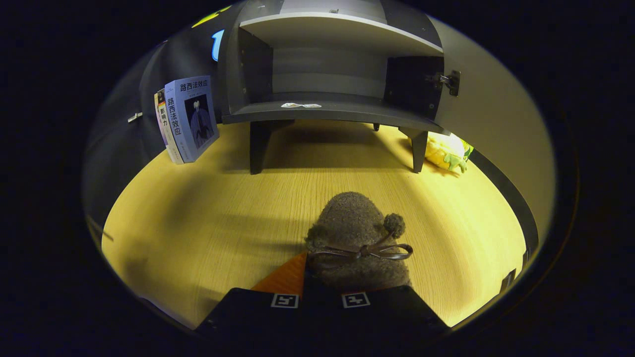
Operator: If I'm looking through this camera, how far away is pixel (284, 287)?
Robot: roughly 8.0 cm
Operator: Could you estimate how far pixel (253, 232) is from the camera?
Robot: roughly 18.1 cm
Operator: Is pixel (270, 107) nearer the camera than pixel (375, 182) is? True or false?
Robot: true
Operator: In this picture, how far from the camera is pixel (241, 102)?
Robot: roughly 21.2 cm
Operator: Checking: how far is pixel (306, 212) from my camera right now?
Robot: roughly 20.9 cm
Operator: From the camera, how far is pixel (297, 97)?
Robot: roughly 28.2 cm
